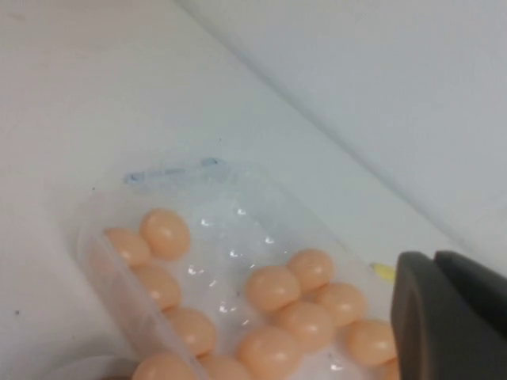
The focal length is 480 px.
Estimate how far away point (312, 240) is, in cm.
55.3
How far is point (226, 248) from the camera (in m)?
0.511
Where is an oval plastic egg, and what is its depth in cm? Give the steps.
Pixel: (166, 233)
Opposite edges: (151, 211), (181, 256)
Apparent size = √((181 - 151)² + (256 - 211)²) = 54 px
Actual size ≈ 5.2 cm
Depth = focal length · actual size / apparent size = 480 · 5.2 / 54 = 46.2 cm
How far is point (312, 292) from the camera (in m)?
0.475
